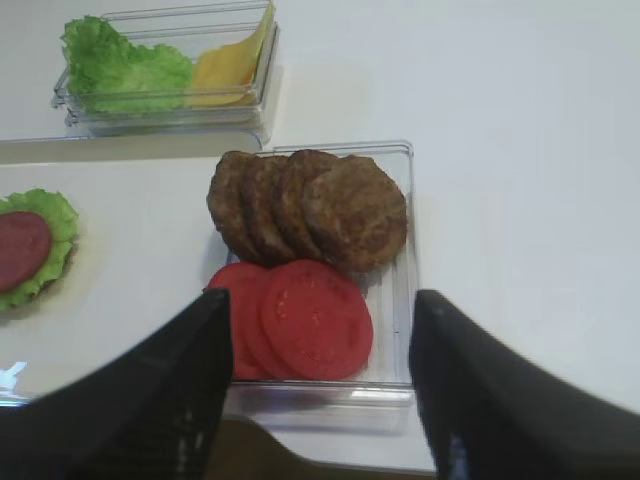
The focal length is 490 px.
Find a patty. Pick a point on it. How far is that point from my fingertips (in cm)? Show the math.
Where the fingertips would meet: pixel (321, 324), depth ~ 12.2 cm
Patty: pixel (354, 205), depth ~ 36.1 cm
Ahead = object depth - fingertip depth = 36.1 - 12.2 = 23.9 cm
Right of the fingertips ~ 2.4 cm
Down from the fingertips ~ -4.0 cm
Total distance = sqrt(ahead**2 + right**2 + down**2) = sqrt(23.9**2 + 2.4**2 + (-4.0)**2) = 24.4 cm
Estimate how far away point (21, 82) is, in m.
0.584
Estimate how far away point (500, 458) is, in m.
0.066
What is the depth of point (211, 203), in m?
0.339
